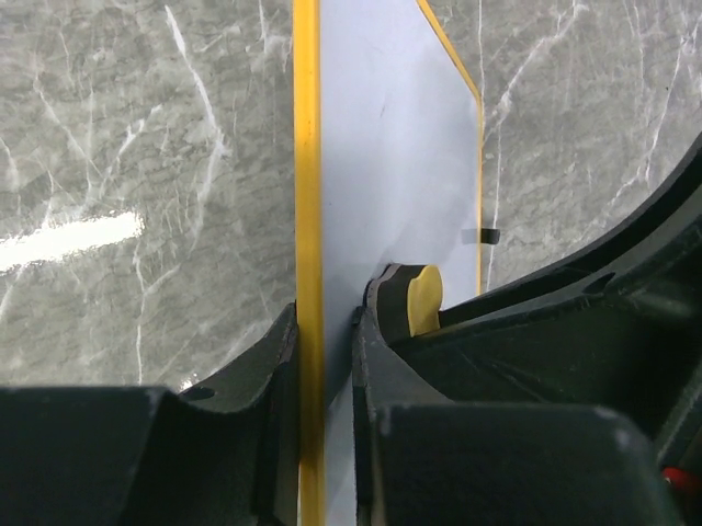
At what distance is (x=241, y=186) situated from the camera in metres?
0.307

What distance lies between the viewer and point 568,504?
0.030m

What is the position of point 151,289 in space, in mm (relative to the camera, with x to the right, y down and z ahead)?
(-133, 16, 288)

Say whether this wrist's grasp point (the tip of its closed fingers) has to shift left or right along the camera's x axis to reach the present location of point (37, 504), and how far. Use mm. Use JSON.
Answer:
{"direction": "left", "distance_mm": 16}

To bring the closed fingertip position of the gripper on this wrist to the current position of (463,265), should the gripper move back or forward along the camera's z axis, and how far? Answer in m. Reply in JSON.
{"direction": "forward", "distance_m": 0.156}

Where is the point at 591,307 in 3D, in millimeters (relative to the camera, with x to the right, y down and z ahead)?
(61, 10, 107)

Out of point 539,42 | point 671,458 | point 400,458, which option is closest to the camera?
point 400,458

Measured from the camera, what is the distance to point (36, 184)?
0.259 m

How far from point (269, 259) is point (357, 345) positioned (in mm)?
221

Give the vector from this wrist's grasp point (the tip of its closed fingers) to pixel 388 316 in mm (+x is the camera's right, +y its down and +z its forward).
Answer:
(20, 0, 0)

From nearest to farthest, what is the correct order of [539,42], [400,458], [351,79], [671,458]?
[400,458], [671,458], [351,79], [539,42]

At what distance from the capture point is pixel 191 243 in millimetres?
296

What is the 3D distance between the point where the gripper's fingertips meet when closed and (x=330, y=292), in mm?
21

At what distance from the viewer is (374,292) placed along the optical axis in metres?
0.154

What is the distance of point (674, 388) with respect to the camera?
3.79 inches

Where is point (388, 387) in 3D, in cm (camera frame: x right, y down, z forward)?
(0.7, 2.3, 8.1)

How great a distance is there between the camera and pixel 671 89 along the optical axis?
0.491 meters

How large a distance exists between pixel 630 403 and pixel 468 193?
23.1cm

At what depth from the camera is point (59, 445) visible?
0.032m

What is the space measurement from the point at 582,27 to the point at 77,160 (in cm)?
47.2

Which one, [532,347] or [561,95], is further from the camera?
[561,95]

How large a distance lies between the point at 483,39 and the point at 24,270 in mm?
399

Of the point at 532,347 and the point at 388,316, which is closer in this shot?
the point at 532,347

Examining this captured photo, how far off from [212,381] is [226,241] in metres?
0.233

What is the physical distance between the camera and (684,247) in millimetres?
87

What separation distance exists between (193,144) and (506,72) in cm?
28.8

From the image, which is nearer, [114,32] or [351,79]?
[351,79]
